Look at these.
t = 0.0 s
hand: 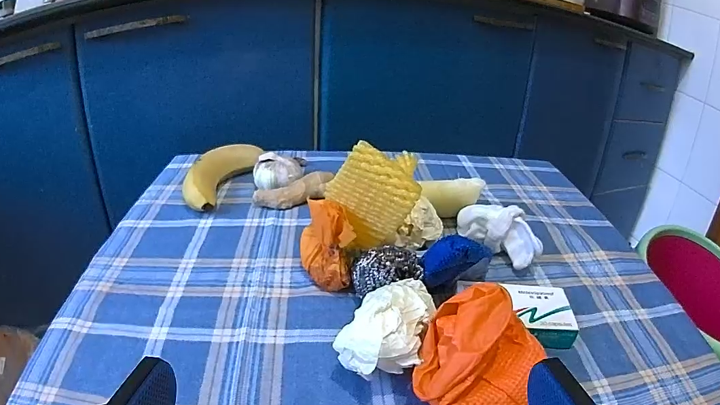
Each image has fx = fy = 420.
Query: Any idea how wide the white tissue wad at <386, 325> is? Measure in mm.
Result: 41
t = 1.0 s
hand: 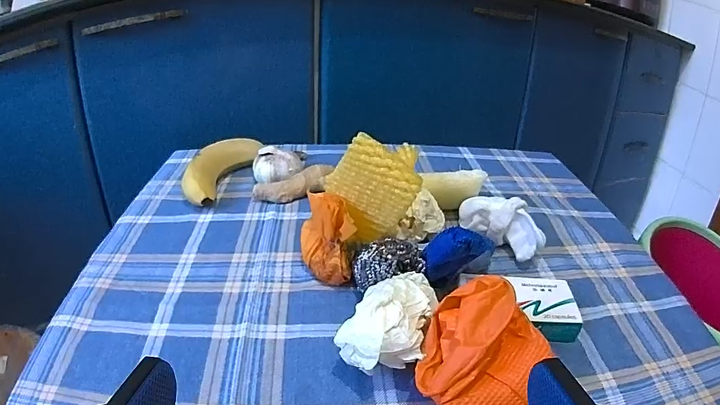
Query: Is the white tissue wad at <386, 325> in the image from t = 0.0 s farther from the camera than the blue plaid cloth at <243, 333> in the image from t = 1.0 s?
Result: no
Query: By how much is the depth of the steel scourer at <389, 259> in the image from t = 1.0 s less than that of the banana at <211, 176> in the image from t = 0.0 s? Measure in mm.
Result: 167
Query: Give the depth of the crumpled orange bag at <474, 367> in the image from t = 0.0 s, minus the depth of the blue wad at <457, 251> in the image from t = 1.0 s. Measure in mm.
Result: -71
